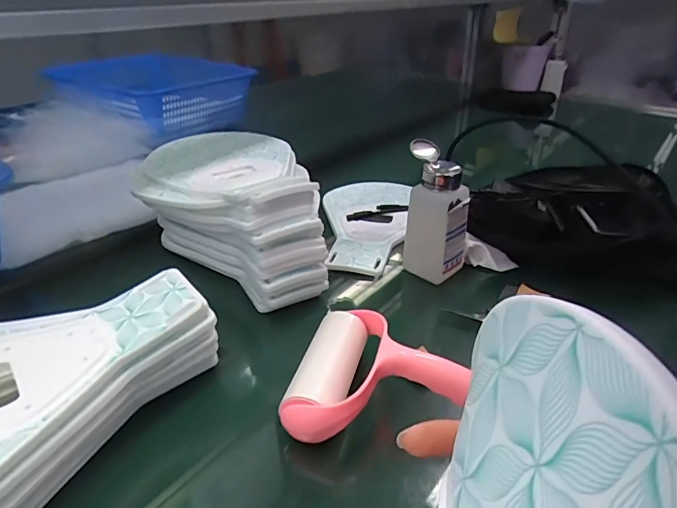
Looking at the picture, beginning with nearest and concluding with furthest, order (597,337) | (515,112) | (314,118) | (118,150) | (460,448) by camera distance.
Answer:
(597,337) → (460,448) → (118,150) → (515,112) → (314,118)

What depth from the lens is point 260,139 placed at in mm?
601

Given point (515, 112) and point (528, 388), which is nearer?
point (528, 388)

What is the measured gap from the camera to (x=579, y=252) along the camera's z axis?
0.500 metres

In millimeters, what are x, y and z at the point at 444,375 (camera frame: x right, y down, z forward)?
(78, 89, 340)

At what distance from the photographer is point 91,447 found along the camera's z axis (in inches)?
12.95

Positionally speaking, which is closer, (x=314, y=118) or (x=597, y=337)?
(x=597, y=337)

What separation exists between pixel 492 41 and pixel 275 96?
958 millimetres

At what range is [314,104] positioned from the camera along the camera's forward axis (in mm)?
1780

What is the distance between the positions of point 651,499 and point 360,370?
36.4 centimetres

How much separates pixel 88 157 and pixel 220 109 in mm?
260

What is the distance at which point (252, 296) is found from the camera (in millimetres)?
490

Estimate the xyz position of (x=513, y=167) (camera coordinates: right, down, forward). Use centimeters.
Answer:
(58.4, -28.8, 150.1)

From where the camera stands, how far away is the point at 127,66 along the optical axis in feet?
3.399

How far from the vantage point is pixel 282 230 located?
426mm

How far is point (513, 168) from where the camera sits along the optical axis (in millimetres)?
1501

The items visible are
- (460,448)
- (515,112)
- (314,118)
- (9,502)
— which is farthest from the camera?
(314,118)

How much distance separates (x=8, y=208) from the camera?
2.208 feet

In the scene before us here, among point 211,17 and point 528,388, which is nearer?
point 528,388

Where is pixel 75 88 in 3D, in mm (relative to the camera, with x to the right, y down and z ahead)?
(-506, -321, 898)

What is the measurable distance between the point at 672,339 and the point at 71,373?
544 millimetres

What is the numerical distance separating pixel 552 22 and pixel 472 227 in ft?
2.756

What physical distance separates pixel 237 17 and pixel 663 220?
0.475m
